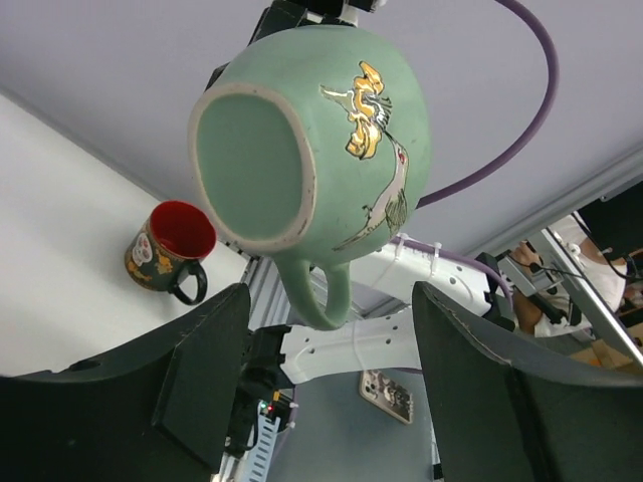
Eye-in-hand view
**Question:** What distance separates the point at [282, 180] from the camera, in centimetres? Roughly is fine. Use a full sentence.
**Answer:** The point at [282, 180] appears at a camera distance of 12 centimetres.

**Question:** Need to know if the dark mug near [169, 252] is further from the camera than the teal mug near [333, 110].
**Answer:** yes

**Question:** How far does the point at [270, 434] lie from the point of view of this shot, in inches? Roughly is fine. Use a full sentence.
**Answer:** The distance from the camera to the point at [270, 434] is 24 inches.

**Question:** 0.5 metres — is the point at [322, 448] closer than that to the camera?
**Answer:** no

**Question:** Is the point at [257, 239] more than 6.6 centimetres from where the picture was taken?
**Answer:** yes

